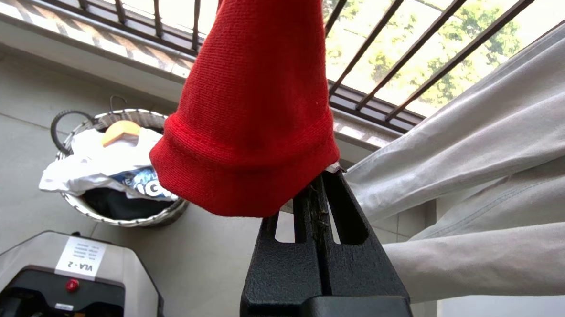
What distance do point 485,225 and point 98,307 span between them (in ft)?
2.918

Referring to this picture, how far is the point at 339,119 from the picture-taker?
1132mm

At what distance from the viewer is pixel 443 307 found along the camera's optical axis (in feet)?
3.623

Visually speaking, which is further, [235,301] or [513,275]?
[235,301]

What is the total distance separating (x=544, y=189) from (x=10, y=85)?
1.581 metres

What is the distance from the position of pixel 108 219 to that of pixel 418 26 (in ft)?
3.149

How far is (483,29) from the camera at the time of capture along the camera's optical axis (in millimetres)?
799

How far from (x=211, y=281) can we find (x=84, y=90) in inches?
35.41

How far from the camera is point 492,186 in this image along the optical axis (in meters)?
0.434

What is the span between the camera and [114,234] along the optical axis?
103.9 cm

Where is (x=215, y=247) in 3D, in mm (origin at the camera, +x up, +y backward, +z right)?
(-313, -1092, -235)

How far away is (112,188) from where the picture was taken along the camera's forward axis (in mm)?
819

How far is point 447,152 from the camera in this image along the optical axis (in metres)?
0.508

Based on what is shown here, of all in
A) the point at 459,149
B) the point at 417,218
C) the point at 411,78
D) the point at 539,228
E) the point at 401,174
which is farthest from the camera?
the point at 417,218

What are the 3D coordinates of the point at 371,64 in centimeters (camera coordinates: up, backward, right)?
(30.1, -98.8, 28.5)

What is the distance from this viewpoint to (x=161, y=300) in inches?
33.58

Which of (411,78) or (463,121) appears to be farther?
(411,78)

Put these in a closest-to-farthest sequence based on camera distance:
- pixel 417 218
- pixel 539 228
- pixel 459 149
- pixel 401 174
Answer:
pixel 539 228
pixel 459 149
pixel 401 174
pixel 417 218

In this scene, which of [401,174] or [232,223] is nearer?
[401,174]

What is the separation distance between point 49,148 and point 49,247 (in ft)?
1.524

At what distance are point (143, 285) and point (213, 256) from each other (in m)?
0.294

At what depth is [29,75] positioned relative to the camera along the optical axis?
1188 mm

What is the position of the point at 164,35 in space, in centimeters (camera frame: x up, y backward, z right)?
(41.7, -104.1, -39.8)
